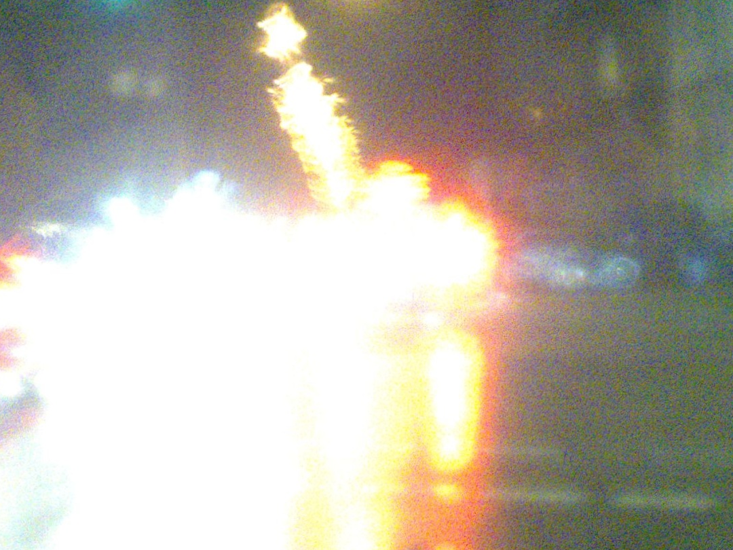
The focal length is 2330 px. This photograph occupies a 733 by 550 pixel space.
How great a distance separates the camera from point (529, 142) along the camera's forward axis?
4982 centimetres

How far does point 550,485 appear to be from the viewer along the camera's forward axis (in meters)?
11.6

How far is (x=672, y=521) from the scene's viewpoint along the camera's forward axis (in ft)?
34.1

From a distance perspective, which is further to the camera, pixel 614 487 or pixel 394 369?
pixel 394 369

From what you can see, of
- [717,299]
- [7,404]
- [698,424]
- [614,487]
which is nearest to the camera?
[614,487]

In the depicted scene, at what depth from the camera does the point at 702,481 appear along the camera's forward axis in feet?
38.5

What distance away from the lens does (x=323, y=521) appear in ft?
33.5

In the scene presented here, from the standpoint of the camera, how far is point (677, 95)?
6453cm

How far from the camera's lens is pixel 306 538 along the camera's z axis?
390 inches

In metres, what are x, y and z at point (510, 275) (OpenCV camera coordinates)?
(3.12, 0.01, 50.07)

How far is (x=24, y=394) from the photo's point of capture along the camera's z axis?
16.4m

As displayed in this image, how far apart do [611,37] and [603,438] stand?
207 feet

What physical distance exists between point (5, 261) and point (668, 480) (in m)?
6.68

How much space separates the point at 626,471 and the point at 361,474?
138cm

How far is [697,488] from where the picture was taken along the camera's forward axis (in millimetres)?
11464

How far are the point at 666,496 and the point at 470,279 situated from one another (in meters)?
21.8

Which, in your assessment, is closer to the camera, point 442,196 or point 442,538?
point 442,538

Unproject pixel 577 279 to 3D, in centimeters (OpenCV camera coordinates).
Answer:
(473, 9, 5183)

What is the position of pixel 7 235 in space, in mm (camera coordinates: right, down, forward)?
(-2529, -277, 16462)

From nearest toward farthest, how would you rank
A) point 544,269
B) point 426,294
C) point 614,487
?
point 614,487 → point 426,294 → point 544,269

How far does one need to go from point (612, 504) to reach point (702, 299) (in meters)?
29.4

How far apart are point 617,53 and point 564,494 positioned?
65.2 metres

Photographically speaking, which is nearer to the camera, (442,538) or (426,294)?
(442,538)
